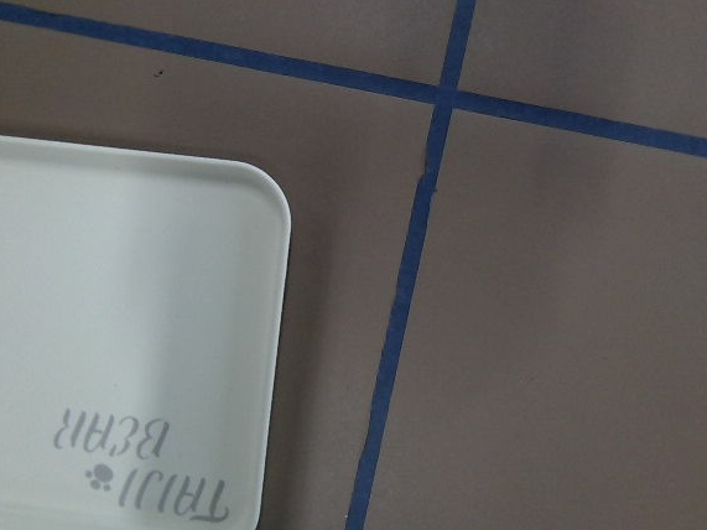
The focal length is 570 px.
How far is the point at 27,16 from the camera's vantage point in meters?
0.32

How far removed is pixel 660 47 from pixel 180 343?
0.31 m

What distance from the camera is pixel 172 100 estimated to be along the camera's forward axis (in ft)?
1.05

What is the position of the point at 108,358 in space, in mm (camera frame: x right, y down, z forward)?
(-140, 53, 329)

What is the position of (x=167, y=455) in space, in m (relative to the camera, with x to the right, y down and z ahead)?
(-0.106, 0.108, 0.331)

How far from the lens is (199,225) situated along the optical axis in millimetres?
322

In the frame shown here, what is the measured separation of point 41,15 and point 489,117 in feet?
0.85

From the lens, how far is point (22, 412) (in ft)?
1.09

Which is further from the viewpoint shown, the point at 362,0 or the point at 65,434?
the point at 65,434

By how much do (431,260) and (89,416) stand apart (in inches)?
8.44

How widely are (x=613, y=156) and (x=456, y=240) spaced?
3.83 inches

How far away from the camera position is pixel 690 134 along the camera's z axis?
1.010ft

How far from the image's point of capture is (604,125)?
31.0 centimetres

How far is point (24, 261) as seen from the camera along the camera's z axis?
0.33 m

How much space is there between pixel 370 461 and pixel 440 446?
40mm

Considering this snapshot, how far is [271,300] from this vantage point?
32.2 centimetres

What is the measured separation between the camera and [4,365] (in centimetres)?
33.3

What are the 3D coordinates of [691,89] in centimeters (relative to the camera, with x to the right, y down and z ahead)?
(18.4, -9.5, 30.6)

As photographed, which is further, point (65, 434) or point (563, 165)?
point (65, 434)

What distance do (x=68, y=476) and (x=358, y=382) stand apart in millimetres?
176
